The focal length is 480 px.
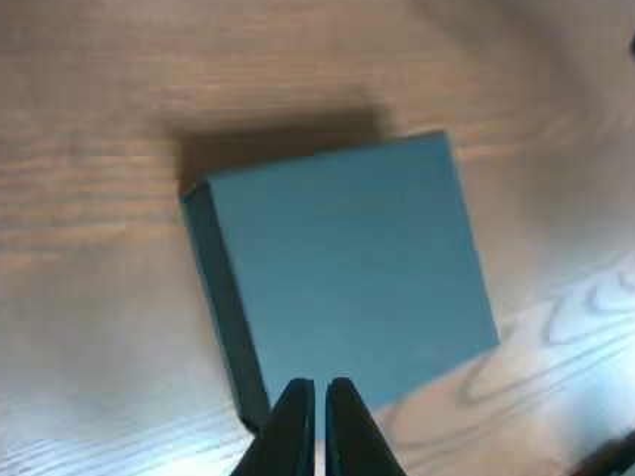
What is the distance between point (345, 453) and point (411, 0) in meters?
0.513

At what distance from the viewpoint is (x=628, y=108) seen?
664mm

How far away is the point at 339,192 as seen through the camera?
0.331m

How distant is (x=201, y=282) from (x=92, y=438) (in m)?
0.127

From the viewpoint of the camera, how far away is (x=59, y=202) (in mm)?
323

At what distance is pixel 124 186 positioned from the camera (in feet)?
1.127

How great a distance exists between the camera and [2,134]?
1.017 feet

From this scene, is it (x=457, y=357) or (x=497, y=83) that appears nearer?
(x=457, y=357)

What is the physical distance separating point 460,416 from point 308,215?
290 millimetres

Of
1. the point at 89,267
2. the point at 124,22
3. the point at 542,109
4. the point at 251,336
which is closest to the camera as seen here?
the point at 251,336

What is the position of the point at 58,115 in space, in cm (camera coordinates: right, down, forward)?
(-17.8, -8.4, 32.6)

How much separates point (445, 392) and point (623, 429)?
1.008 feet

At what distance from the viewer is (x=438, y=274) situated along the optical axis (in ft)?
1.202

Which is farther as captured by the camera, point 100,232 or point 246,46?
point 246,46

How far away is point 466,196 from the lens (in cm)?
50.3

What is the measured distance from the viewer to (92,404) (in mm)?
323

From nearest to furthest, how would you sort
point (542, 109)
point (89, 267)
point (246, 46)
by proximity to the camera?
point (89, 267), point (246, 46), point (542, 109)

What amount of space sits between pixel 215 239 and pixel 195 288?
2.79 inches

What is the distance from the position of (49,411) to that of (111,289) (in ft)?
0.284

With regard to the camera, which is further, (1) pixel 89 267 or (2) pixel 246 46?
(2) pixel 246 46

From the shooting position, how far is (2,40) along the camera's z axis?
0.314 meters

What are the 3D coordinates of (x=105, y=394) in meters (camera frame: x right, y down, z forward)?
(-0.146, 0.107, 0.328)

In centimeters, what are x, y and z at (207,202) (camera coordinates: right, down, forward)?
(-7.0, -2.3, 30.5)
